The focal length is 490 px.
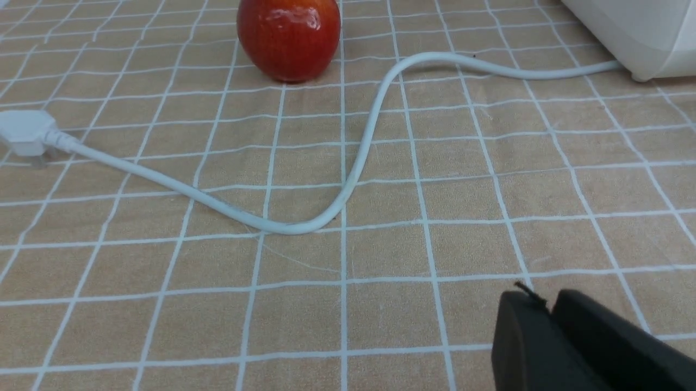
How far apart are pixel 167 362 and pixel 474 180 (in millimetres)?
202

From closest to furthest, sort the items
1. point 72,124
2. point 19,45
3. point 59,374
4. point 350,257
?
1. point 59,374
2. point 350,257
3. point 72,124
4. point 19,45

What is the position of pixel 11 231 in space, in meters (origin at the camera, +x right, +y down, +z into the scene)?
(-0.189, 0.016, 0.274)

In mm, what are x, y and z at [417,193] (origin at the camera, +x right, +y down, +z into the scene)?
(40, -5, 300)

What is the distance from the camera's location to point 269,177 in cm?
30.9

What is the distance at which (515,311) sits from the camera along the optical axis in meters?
0.101

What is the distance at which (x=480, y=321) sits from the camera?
23.7 cm

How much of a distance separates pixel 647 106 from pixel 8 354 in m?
0.424

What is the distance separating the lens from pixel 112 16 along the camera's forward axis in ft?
1.549

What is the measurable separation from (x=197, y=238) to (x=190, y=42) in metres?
0.238

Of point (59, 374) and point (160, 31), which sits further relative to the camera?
point (160, 31)

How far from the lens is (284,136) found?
340 millimetres

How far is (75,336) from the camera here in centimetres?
22.8

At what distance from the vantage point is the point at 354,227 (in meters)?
0.279

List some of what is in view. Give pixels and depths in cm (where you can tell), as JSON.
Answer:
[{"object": "plug", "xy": [24, 133], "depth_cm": 30.3}, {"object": "cord", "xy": [359, 158]}]

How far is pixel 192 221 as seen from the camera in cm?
28.0

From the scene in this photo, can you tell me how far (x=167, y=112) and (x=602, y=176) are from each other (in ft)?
0.988
